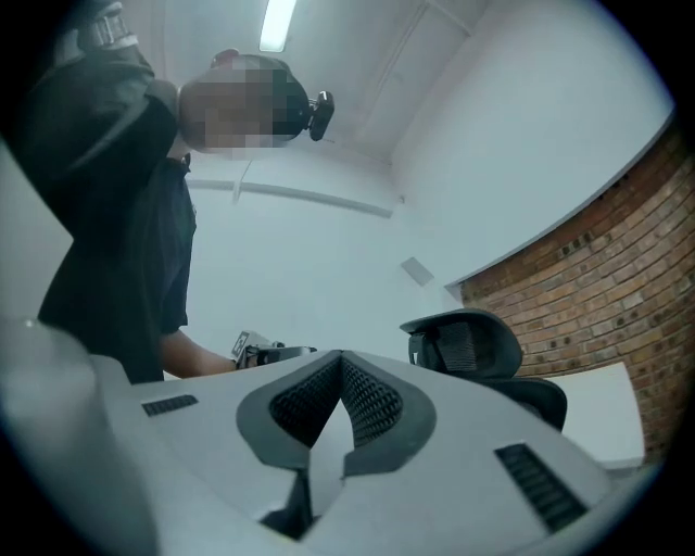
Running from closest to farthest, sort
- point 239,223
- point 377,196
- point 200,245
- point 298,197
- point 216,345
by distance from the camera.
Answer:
point 216,345
point 200,245
point 239,223
point 298,197
point 377,196

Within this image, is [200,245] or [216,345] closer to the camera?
[216,345]

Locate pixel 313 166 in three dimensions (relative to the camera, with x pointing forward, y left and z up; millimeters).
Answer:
(1311, 290, 967)

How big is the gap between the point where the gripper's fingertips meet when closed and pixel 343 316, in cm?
84.0

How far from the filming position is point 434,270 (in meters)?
1.126

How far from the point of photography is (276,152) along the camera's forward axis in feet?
4.111

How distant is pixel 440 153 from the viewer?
3.540 ft

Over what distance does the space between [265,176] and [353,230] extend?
82.1cm

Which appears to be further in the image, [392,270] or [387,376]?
[392,270]

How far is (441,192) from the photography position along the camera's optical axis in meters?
1.099

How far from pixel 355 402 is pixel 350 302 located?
0.892 meters

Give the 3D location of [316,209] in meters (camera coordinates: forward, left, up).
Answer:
(1.179, 0.219, 0.490)

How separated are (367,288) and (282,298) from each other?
1.713 feet

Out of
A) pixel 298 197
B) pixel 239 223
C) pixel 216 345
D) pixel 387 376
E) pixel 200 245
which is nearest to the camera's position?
pixel 387 376

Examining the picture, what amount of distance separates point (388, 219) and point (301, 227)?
2.508ft

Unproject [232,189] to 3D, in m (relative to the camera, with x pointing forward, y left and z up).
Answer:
(1.004, 0.840, 0.631)

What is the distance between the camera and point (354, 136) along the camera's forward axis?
5.302 feet

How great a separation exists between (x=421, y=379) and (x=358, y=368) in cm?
3.5

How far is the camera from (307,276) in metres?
0.951

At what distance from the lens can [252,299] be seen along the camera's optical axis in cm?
79.8

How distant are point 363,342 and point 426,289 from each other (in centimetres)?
64.4

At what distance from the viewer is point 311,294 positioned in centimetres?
91.4

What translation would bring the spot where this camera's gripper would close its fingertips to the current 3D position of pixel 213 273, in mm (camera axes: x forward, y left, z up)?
(664, 729, 58)

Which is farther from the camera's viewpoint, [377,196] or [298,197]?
[377,196]

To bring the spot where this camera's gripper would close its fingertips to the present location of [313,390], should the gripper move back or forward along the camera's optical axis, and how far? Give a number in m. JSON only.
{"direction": "back", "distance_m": 0.030}

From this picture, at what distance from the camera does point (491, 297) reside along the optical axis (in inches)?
32.93

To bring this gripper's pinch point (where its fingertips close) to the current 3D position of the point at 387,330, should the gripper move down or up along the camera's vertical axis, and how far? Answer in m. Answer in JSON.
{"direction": "down", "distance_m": 0.300}
